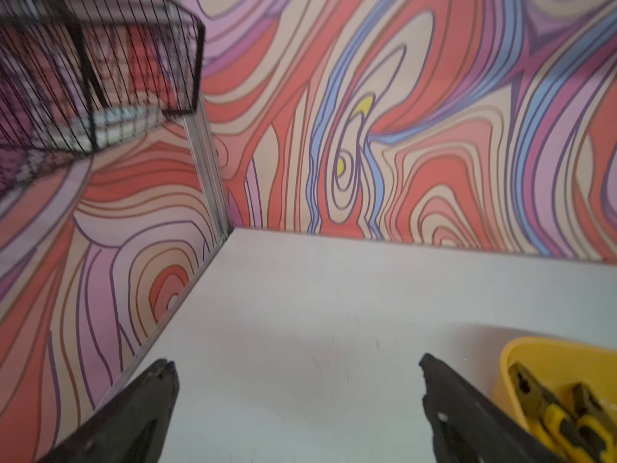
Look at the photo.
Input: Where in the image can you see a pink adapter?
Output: I'd need a view that shows the pink adapter, and this one doesn't.
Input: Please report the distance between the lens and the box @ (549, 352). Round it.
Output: Its depth is about 11 inches.
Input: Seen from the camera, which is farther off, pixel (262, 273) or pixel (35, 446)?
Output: Pixel (262, 273) is deeper.
